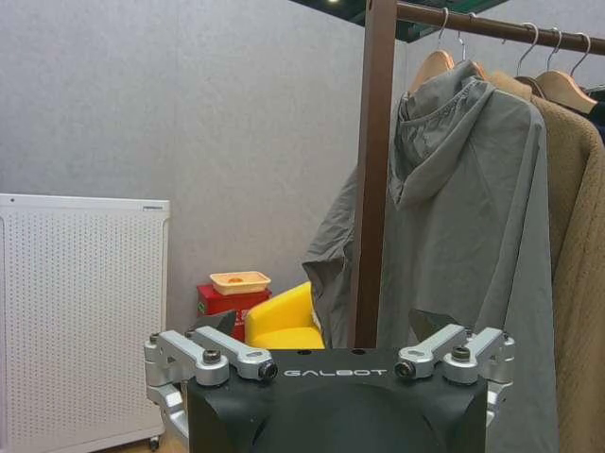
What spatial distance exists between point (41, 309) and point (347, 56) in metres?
2.066

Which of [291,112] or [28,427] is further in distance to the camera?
[291,112]

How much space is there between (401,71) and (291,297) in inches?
67.38

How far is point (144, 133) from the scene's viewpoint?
177.6cm

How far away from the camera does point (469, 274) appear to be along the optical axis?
46.1 cm

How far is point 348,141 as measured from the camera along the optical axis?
2364mm

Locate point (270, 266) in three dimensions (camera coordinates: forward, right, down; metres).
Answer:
(2.183, -0.197, 0.204)

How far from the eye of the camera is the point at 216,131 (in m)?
1.947

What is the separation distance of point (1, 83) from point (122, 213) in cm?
76.0

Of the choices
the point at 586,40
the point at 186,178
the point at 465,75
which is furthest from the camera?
the point at 186,178

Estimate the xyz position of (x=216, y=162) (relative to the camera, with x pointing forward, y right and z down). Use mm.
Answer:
(1966, -463, -366)

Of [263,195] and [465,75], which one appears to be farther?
[263,195]

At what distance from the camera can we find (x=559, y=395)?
0.384 m

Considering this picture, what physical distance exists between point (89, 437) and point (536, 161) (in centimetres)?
174.9

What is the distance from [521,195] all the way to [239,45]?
192.4 cm

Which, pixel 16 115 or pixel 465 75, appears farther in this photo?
pixel 16 115

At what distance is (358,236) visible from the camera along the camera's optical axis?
22.46 inches

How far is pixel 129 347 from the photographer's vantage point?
1.478 metres

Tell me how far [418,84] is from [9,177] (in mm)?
1704

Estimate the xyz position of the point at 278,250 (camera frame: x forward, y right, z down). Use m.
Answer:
(2.199, -0.154, 0.110)

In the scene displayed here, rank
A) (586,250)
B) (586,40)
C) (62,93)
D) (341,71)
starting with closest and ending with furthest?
(586,250), (586,40), (62,93), (341,71)

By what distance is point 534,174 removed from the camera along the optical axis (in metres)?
0.376

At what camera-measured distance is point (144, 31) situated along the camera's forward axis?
1.726 metres
